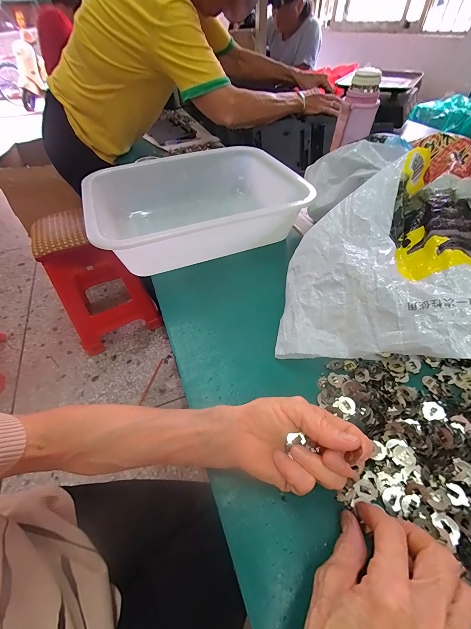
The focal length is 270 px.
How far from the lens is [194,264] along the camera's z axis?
0.475 meters

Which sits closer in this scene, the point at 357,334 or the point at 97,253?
the point at 357,334

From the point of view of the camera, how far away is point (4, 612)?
23.4cm

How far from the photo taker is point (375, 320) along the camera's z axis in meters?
0.287

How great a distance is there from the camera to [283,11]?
148.0cm

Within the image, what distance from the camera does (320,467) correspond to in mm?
215

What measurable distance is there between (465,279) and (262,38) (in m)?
1.608

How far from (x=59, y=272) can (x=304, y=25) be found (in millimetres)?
1964

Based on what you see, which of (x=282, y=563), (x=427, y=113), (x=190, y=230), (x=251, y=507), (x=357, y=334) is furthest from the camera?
(x=427, y=113)

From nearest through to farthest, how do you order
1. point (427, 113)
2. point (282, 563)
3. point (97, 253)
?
point (282, 563), point (97, 253), point (427, 113)

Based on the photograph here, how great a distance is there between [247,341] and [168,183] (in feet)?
1.366

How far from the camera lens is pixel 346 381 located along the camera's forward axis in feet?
1.027

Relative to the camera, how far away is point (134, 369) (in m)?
1.245

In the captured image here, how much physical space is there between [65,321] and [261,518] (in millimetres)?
1534

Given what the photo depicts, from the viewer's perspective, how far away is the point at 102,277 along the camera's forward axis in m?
1.419

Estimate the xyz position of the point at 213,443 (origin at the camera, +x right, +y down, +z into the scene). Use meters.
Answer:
(-0.020, 0.117, 0.242)

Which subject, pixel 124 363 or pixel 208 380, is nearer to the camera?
pixel 208 380

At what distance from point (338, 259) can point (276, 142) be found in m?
0.558

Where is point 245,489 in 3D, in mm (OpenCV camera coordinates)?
(9, 164, 252)

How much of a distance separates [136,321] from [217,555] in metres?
1.205

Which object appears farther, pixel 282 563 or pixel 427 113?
pixel 427 113

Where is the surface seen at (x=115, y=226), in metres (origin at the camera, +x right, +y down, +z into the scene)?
(-0.265, -0.194, 0.591)

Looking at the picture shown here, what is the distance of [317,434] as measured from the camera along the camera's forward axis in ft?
0.698
